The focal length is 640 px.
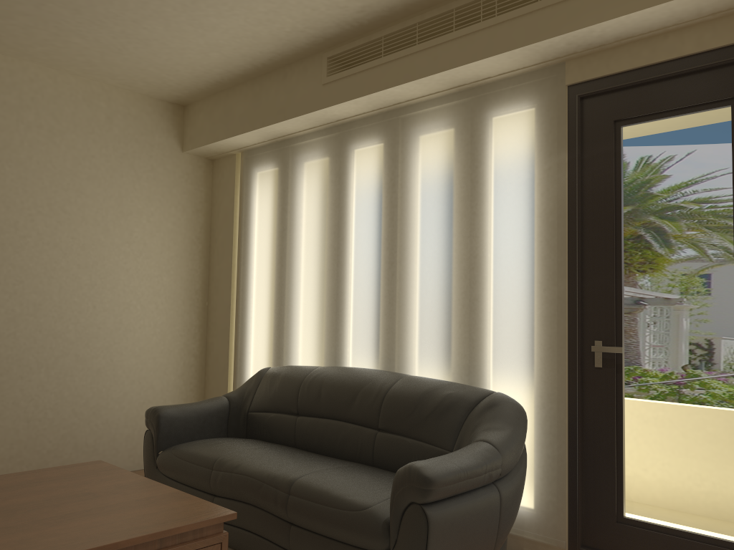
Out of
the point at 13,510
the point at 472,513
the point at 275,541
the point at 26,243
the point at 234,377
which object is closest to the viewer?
the point at 13,510

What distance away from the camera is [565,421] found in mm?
3209

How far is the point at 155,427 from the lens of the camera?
12.9 feet

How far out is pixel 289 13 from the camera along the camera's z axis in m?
3.71

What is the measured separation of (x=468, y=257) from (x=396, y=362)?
828 millimetres

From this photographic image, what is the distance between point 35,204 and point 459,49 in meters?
3.14

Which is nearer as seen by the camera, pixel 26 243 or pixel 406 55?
pixel 406 55

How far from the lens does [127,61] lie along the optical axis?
448 centimetres

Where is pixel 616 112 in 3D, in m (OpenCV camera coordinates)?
(1.24, -0.81, 3.16)

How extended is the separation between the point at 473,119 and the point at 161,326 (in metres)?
3.05

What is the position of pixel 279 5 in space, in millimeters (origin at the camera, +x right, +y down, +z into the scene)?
(-500, -1536, 3619)

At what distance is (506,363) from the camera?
3.44 meters

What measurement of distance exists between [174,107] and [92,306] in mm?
1794

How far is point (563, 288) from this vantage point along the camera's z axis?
3.24 meters

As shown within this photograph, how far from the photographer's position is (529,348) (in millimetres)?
3355

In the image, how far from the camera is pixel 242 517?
3273mm

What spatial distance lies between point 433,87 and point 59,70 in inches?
112

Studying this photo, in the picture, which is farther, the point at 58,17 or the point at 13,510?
the point at 58,17

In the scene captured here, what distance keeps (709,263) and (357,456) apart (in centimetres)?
203

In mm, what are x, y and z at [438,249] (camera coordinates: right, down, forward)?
(427, -152, 3809)

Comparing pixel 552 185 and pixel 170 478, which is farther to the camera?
pixel 170 478

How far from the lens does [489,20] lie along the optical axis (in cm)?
331

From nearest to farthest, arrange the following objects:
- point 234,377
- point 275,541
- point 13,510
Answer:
point 13,510
point 275,541
point 234,377
